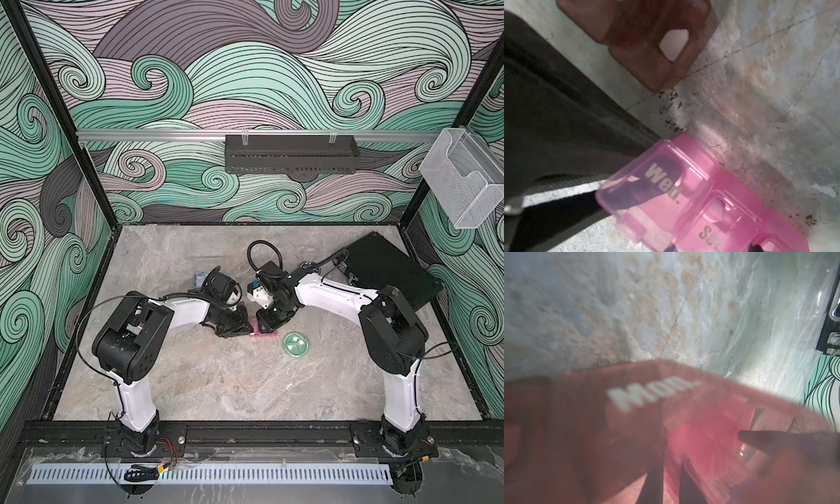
From the camera, how far is the pink pillbox seen at (728,210) in m?
0.089 meters
The surface at (798,102) is how far from the camera in m?
0.088 meters
Where along the depth axis is the surface at (793,106), counting from the camera in m?
0.090 meters
What distance is the surface at (743,183) from the camera at in m?
0.107 meters
